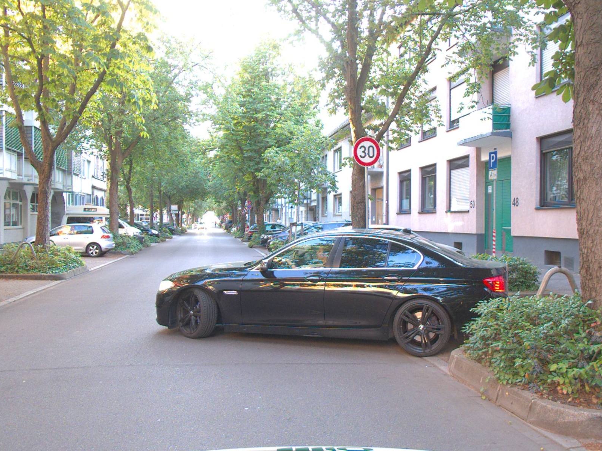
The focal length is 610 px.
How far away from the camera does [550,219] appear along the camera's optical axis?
1651 centimetres

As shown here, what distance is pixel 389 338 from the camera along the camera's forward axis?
736 centimetres

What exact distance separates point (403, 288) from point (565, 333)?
225cm

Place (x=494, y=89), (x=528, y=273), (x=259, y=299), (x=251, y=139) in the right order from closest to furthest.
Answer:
(x=259, y=299), (x=528, y=273), (x=494, y=89), (x=251, y=139)

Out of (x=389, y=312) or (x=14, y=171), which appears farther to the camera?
(x=14, y=171)

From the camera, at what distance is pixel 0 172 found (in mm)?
27956

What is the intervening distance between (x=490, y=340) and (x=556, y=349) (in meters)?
0.93

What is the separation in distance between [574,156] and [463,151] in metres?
6.59

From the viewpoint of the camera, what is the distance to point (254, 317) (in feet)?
25.8

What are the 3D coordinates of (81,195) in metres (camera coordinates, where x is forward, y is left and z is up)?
(49.98, 18.17, 2.38)

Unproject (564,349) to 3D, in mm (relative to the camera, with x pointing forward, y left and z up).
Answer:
(5126, -2210, -992)

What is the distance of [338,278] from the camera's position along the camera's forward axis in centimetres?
750

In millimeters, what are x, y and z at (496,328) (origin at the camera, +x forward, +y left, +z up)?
(5756, -1844, -927)

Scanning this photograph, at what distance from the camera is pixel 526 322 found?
586cm

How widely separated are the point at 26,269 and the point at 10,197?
61.2 ft

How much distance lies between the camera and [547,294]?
642 cm

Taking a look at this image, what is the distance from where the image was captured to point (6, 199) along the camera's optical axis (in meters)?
31.5

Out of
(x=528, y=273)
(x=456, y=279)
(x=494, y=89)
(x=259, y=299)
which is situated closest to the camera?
(x=456, y=279)

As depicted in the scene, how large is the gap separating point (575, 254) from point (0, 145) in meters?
24.4

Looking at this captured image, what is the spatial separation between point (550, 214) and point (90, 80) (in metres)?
14.8

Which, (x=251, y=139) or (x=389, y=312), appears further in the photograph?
(x=251, y=139)

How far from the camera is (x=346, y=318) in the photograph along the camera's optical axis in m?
7.50

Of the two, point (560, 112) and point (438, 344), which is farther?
point (560, 112)
